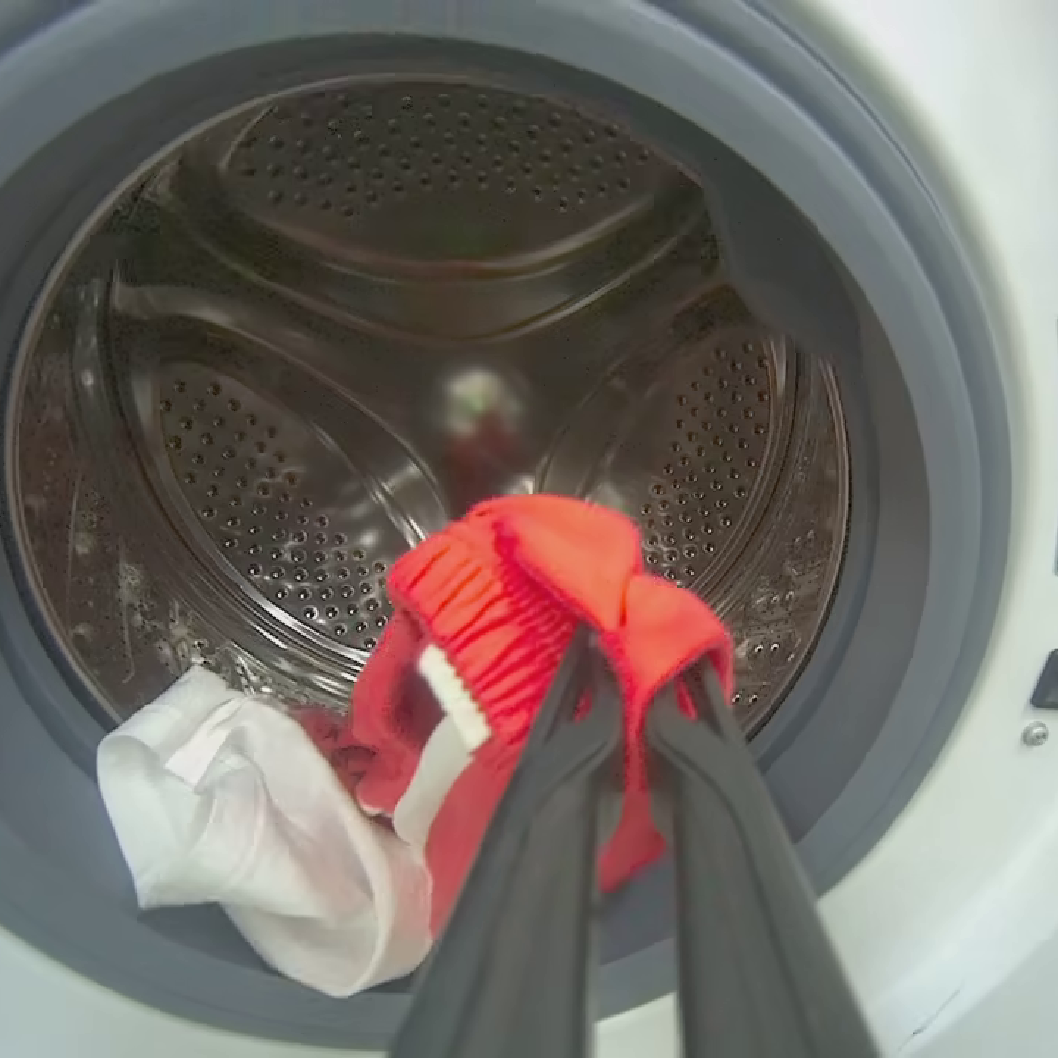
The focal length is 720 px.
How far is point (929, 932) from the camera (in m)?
0.277
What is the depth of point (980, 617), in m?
0.227
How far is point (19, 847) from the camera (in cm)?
20.6
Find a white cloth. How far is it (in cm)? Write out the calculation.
Pixel: (249, 835)
Endpoints: (128, 721), (382, 981)
Span in pixels = √((382 - 128)² + (981 - 721)²) = 363 px
Real span ≈ 12.7 cm
Depth = focal length · real span / span in pixels = 720 · 12.7 / 363 = 25.2 cm
